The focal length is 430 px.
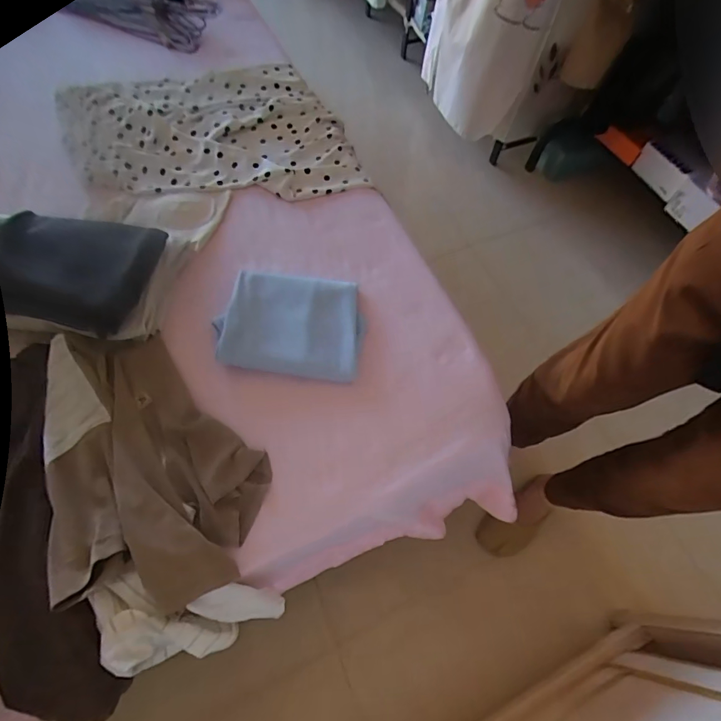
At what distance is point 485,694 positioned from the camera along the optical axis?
860 millimetres

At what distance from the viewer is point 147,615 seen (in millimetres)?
473

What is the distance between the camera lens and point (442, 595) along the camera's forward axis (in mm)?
949

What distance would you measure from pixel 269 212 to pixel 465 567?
0.853 metres

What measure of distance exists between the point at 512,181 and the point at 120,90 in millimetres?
1272

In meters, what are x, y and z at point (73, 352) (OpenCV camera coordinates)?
(-0.382, -0.010, 0.576)

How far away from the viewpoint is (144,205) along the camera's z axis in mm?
725

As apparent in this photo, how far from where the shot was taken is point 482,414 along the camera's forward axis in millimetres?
623

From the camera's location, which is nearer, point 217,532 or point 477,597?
point 217,532

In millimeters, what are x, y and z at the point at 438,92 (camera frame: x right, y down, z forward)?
(273, -938, 1514)

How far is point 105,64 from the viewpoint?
1023 millimetres

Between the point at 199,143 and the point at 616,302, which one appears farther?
the point at 616,302

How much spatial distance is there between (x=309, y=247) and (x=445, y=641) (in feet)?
2.757

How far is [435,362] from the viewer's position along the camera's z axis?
0.632 metres

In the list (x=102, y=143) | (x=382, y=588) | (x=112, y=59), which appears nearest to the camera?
(x=102, y=143)

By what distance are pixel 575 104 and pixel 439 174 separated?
1.543 feet

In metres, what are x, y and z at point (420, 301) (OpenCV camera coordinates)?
(0.095, -0.092, 0.680)

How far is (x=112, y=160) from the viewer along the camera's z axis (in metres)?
0.765

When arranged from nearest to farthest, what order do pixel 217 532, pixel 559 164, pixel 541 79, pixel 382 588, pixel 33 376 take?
pixel 217 532 < pixel 33 376 < pixel 382 588 < pixel 541 79 < pixel 559 164

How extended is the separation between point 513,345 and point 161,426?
1.169m

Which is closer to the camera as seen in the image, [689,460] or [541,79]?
[689,460]

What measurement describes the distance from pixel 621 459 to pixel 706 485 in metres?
0.182

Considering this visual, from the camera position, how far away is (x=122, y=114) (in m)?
0.813
